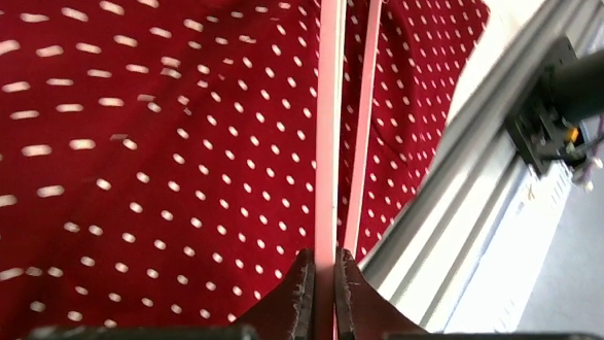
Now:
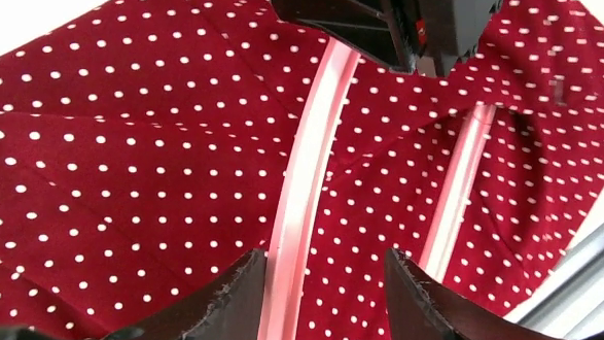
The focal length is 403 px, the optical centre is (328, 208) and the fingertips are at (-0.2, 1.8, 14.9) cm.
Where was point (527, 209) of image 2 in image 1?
[403, 111]
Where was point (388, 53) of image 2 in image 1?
out of view
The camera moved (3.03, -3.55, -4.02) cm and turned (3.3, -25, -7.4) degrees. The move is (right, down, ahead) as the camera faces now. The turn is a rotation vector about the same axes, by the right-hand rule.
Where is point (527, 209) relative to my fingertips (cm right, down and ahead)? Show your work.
Match in image 1: (403, 111)
Lens distortion: small
With the camera's turn undone = (403, 111) rotated by (-3.3, 25, 7.4) degrees = (627, 143)
Shift in x = 627 - 527 = 100 px
Pixels from centre = 627 - 328 = 299 px
Depth = (focal length * move right - pixels from centre * move ahead) / shift = (403 * 3.03 - 299 * (-4.02)) / 100 = (1221.09 - (-1201.98)) / 100 = 2423.07 / 100 = 24.2 cm
Right of the camera ~ 12.1 cm
Down from the camera ~ 0.1 cm
From the fingertips = (right, down, depth) - fingertips = (12.1, 0.1, 24.2) - (-0.2, 1.8, 14.9) = (12.3, -1.7, 9.3) cm
Between the fingers? no
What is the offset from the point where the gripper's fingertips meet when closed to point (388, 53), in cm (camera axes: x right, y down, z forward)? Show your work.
Match in image 1: out of view, so can't triangulate
Depth by eye ~ 15.7 cm
Right of the camera = (x - centre x) * depth / focal length = (388 - 328) * 15.7 / 403 = 2.3 cm
Down from the camera = (y - centre y) * depth / focal length = (53 - 208) * 15.7 / 403 = -6.0 cm
From the fingertips = (right, down, depth) - fingertips = (2.3, -6.0, 15.7) - (-0.2, 1.8, 14.9) = (2.5, -7.8, 0.8) cm
Between the fingers? no
